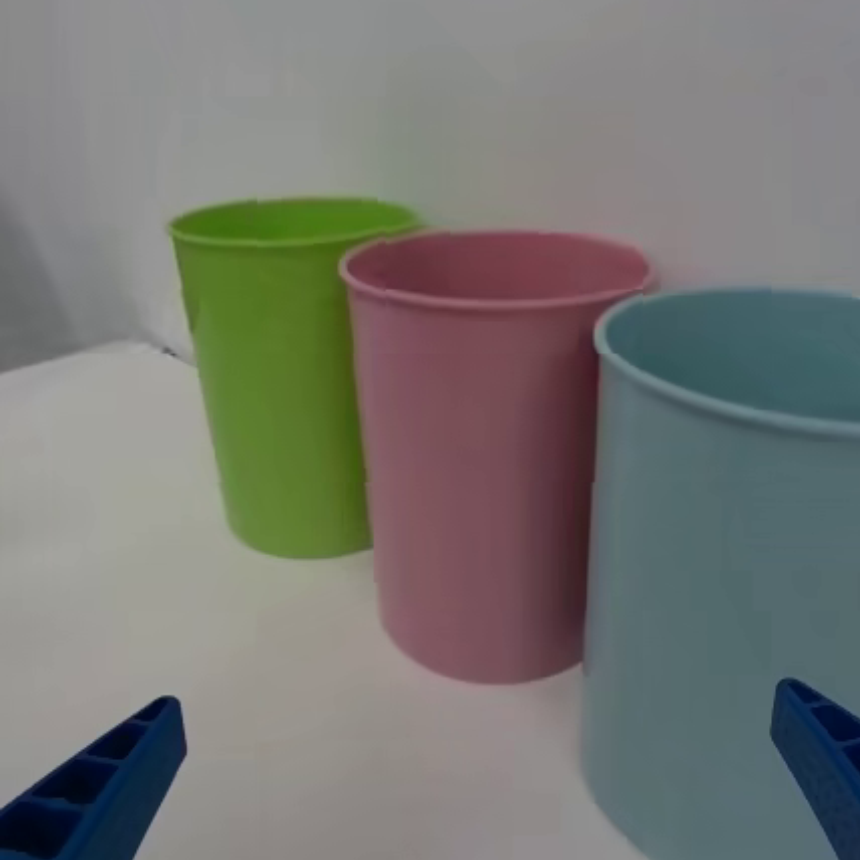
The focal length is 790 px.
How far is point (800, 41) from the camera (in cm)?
35.4
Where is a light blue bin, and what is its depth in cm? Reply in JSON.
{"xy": [748, 493], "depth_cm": 25.3}
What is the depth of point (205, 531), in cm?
59.7
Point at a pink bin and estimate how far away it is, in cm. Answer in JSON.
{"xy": [477, 390], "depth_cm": 36.4}
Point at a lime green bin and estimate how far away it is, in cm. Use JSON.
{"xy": [266, 310], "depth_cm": 47.2}
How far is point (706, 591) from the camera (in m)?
0.281
